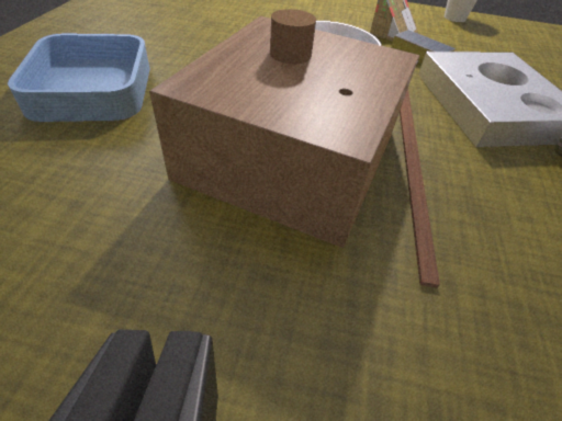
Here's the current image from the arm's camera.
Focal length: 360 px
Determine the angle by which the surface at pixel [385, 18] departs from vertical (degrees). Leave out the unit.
1

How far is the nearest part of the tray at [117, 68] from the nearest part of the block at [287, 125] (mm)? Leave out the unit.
77

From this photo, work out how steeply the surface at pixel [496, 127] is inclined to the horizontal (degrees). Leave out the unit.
89

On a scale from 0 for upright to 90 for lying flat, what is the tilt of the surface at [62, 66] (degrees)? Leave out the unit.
88

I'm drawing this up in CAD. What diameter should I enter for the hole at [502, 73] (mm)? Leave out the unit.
51

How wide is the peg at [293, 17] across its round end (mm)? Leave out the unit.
31

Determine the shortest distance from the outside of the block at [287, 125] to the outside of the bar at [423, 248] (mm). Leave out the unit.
9

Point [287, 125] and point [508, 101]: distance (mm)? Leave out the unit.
254

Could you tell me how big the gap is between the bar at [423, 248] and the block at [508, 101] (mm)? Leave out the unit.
20

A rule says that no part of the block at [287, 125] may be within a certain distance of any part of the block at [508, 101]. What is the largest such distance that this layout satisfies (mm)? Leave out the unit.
73

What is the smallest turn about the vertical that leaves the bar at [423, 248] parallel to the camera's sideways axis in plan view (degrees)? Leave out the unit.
81

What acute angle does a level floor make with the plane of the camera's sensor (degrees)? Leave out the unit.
43

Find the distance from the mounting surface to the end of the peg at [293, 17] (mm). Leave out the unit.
26

